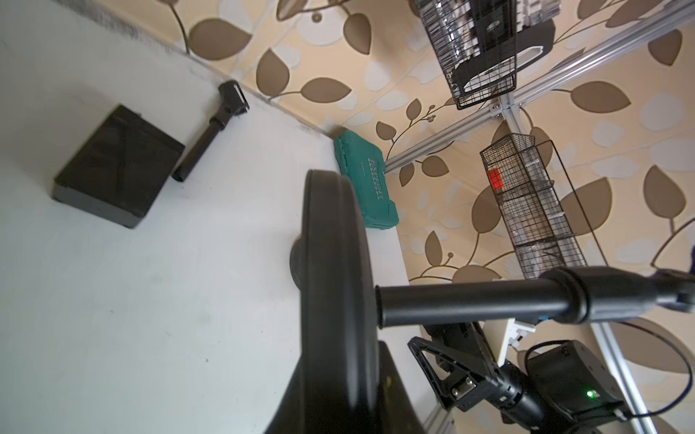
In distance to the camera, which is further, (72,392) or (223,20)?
(223,20)

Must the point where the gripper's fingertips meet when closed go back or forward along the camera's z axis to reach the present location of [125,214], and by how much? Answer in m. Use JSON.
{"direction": "forward", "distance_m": 0.148}

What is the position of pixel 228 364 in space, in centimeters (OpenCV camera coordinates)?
(-14.9, 17.4, 30.4)

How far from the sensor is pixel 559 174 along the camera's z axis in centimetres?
62.0

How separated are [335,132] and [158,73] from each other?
0.415 m

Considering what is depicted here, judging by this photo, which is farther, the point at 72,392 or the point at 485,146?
the point at 485,146

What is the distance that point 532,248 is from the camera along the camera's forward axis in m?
0.536

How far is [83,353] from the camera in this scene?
0.712 ft

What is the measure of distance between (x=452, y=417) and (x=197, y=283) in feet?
2.676

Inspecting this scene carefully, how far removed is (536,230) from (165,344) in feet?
2.378

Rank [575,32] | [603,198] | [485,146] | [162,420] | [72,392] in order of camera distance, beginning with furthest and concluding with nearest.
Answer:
[485,146]
[603,198]
[575,32]
[162,420]
[72,392]

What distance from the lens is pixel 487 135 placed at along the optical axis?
0.750 metres

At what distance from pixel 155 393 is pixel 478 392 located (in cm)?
33.8

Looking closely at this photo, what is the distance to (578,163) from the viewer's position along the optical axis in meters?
0.611

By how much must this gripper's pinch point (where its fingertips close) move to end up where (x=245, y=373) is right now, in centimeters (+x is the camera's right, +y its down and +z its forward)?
(-13.2, 14.1, 22.1)

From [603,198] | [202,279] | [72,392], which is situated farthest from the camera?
[603,198]

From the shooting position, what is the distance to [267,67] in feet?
1.524

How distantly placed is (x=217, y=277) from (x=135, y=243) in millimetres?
95

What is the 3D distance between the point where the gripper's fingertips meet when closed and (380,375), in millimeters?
26

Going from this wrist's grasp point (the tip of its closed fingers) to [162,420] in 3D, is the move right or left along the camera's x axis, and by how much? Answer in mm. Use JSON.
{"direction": "left", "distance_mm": 185}

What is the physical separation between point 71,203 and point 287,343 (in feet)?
0.984

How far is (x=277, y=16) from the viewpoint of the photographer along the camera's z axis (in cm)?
38.4

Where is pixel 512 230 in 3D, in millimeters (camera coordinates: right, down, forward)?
(410, 32, 599)

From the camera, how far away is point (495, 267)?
27.68 inches

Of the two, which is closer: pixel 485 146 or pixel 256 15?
pixel 256 15

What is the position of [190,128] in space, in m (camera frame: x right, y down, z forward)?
(-0.231, -0.122, 0.358)

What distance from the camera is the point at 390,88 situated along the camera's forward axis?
1.921 feet
